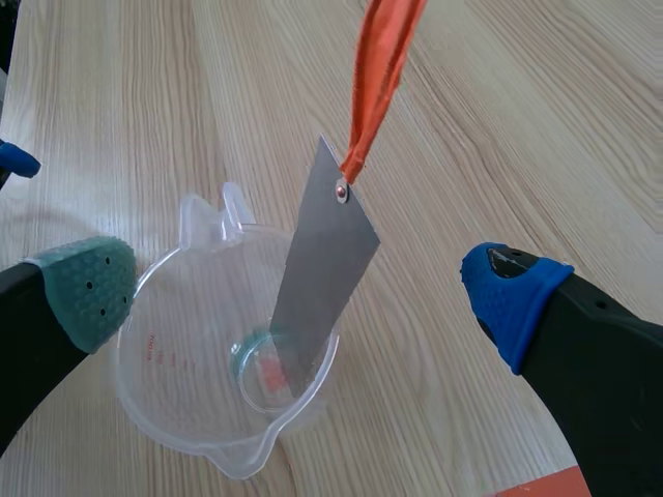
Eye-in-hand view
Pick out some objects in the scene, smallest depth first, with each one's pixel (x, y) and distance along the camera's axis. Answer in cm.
1. orange strap: [387, 27]; 9.4 cm
2. gray metal blade: [334, 244]; 13.7 cm
3. clear plastic measuring cup: [199, 370]; 24.6 cm

